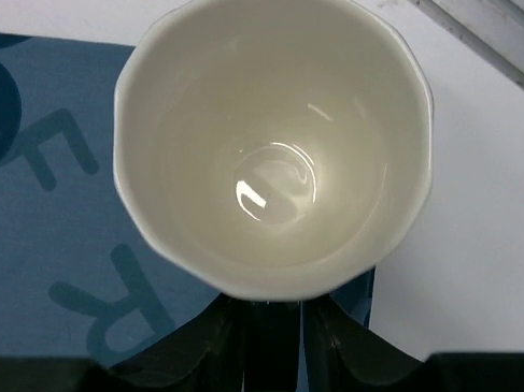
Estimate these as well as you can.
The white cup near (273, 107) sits 2.4 in from the gripper's fingertips.
